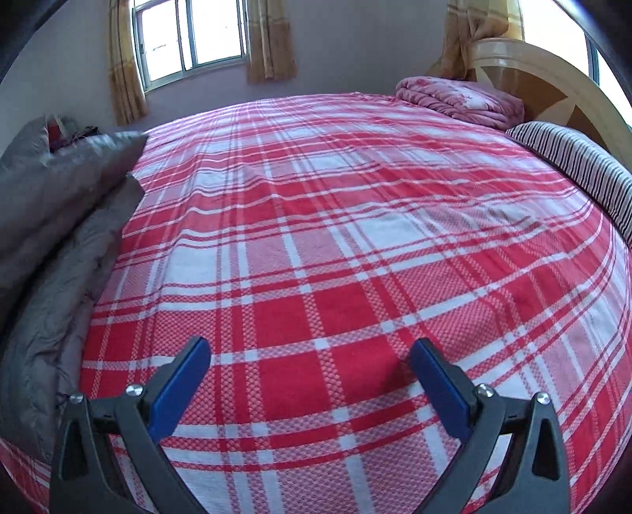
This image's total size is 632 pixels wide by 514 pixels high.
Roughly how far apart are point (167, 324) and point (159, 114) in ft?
7.430

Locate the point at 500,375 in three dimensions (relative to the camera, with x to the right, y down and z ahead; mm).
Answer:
(107, 58, 94)

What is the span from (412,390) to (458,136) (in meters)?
0.618

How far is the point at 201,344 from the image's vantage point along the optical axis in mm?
100

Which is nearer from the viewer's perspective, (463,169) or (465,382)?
(465,382)

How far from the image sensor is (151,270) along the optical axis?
0.596 feet

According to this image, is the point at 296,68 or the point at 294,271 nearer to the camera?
the point at 294,271

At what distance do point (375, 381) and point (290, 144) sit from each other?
387mm

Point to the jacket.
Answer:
(51,237)

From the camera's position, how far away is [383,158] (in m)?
0.308

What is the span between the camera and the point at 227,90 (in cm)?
152.8

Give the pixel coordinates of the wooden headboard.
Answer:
(553, 87)

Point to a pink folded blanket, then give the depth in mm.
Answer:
[458, 99], 633 mm

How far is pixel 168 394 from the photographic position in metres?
0.065

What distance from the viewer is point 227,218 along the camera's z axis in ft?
0.743

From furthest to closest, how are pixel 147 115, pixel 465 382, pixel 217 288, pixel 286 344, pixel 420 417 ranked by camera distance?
1. pixel 147 115
2. pixel 217 288
3. pixel 286 344
4. pixel 420 417
5. pixel 465 382

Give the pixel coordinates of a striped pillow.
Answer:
(572, 166)

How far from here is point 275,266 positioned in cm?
17.4

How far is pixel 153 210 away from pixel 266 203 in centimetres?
15.8

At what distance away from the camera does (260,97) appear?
1.626m

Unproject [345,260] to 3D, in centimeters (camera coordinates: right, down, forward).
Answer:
(2.7, -0.7, 17.2)
